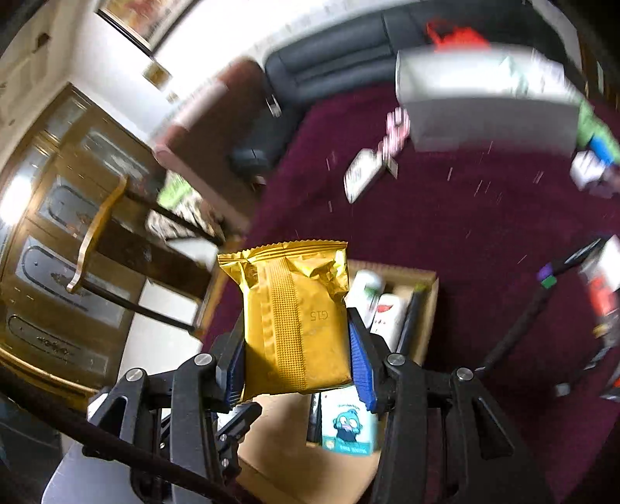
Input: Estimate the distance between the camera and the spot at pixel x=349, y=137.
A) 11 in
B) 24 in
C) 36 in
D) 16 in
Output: D
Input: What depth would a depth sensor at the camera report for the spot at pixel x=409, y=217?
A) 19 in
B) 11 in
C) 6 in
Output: B
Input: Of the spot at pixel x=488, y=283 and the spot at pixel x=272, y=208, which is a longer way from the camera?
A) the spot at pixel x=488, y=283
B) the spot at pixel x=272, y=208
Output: B
